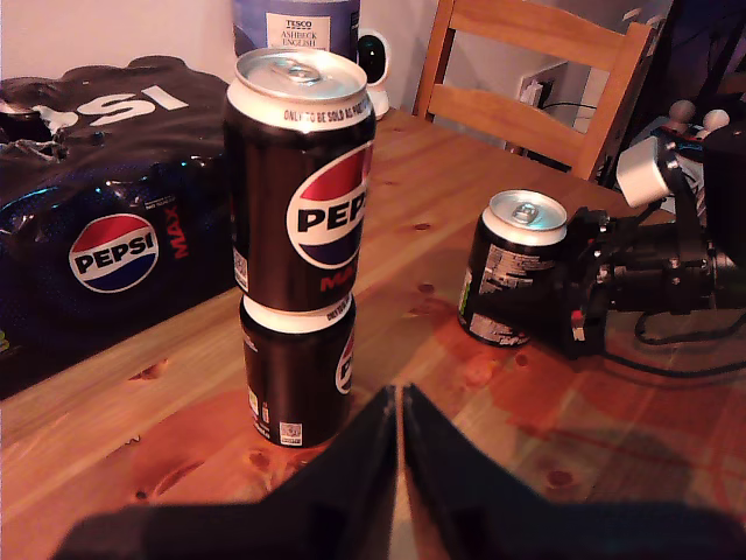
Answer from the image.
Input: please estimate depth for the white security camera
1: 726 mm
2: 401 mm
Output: 1
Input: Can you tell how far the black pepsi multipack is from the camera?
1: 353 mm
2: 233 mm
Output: 1
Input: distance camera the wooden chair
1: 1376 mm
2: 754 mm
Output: 2
